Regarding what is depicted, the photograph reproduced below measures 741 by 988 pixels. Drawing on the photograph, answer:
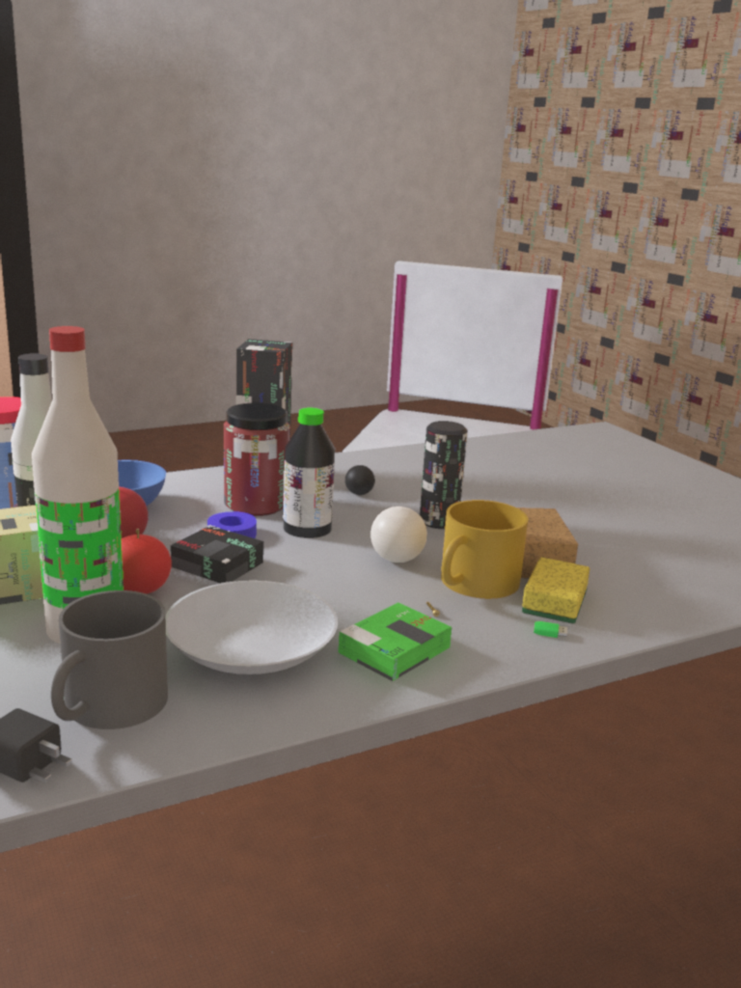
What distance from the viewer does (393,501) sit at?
130.1 cm

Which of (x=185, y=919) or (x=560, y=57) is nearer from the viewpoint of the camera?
(x=185, y=919)

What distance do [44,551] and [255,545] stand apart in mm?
261

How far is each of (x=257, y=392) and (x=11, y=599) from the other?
45.3cm

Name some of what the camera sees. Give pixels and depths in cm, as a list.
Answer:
- plug (549, 629): 96.7 cm

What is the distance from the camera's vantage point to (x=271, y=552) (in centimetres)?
112.5

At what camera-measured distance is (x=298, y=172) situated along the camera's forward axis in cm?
366.0

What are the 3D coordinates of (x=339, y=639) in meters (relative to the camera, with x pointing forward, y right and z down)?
(0.912, -0.031, 0.142)

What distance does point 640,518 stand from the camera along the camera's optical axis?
4.235 ft

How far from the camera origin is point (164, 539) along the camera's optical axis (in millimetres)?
1142

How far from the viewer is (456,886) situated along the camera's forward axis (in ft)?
5.081

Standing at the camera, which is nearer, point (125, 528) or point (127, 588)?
point (127, 588)

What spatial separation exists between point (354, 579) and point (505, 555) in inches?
6.87

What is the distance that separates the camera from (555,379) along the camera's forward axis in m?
3.992

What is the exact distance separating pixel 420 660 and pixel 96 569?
32.0 cm

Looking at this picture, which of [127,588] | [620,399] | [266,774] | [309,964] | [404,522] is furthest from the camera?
[620,399]

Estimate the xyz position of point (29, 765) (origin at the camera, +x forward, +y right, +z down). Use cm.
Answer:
(71.6, -26.2, 20.8)

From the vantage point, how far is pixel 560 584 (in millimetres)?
1019
